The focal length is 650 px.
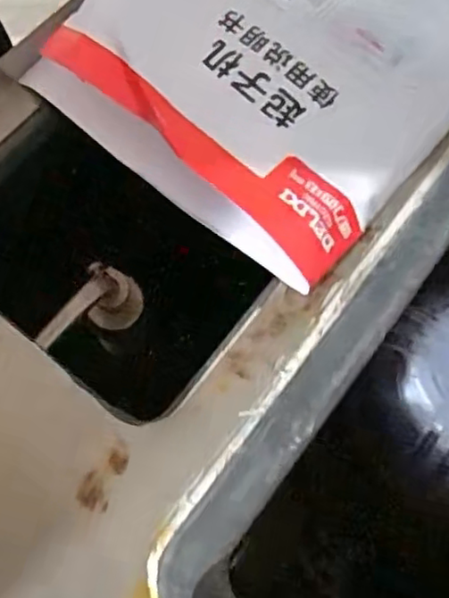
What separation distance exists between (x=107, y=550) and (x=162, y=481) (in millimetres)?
24

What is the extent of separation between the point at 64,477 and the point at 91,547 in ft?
0.066

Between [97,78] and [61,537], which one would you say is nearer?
[61,537]

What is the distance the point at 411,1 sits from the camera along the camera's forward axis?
0.753 ft

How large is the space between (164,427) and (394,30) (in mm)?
156

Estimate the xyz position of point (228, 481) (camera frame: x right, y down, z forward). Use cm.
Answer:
(0.0, 4.9, 18.1)

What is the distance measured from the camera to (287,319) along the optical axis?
20.9 cm

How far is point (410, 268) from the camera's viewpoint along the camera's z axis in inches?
8.19

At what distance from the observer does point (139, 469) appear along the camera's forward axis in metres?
0.189

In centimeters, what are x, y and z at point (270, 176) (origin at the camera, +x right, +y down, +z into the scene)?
(1.4, -3.9, 20.5)

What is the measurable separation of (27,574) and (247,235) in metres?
0.117

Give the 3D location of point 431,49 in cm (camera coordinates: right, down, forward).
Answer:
(7.1, -8.7, 22.7)

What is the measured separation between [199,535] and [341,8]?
0.181 meters

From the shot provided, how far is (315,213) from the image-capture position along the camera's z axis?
0.668 feet

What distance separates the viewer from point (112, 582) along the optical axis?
178mm

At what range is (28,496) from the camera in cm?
18.2

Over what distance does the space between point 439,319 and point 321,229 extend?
0.289 ft

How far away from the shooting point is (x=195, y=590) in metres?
0.170

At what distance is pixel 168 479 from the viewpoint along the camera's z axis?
0.189m
